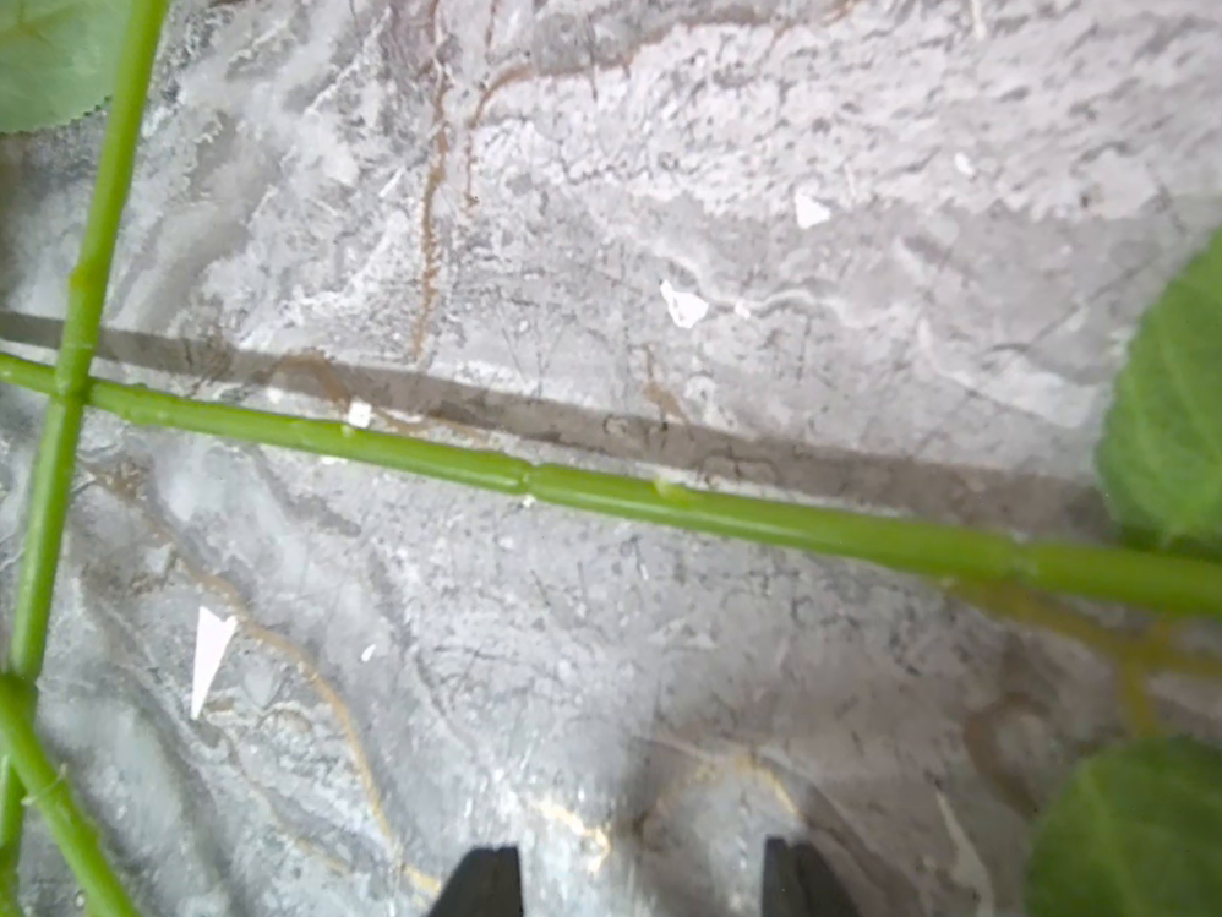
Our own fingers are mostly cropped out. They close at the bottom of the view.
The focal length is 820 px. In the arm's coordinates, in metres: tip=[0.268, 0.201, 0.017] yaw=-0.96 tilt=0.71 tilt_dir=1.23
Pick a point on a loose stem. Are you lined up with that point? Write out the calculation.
Loose stem: pixel (666, 500)
Going straight down, the gripper lands at: (693, 854)
Offset right in the picture: about 0.001 m
Offset up in the picture: about 0.042 m
Picture right, in the arm's axes = (cos(yaw), sin(yaw)) = (cos(-0.96), sin(-0.96)) = (0.574, -0.819)
Picture up, in the arm's axes = (-sin(yaw), cos(yaw)) = (0.819, 0.574)
Move = offset right * picture right + offset up * picture up = 0.001 * (0.574, -0.819) + 0.042 * (0.819, 0.574) = (0.035, 0.023) m
New position = tip + move = (0.268, 0.201) + (0.035, 0.023) = (0.303, 0.224) m
Length of the move = sqrt(0.035^2 + 0.023^2) = 0.042 m
Lined up (within 0.02 m)? 0.042 >= 0.02, so no
